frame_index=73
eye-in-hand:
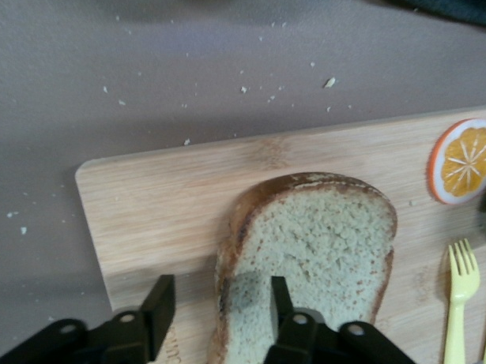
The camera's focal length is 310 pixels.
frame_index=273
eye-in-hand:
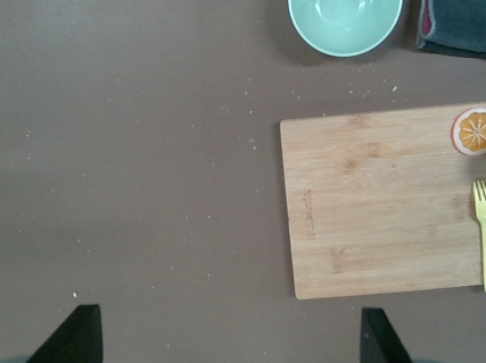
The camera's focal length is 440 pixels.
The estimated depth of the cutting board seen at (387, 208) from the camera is 0.542 m.
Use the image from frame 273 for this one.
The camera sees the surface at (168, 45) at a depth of 0.523 m.
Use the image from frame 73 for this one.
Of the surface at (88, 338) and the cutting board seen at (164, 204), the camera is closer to the surface at (88, 338).
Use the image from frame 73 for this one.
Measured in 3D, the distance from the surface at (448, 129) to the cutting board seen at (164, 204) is 0.179 m.
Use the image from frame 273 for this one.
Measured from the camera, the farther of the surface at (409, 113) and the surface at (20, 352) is the surface at (20, 352).
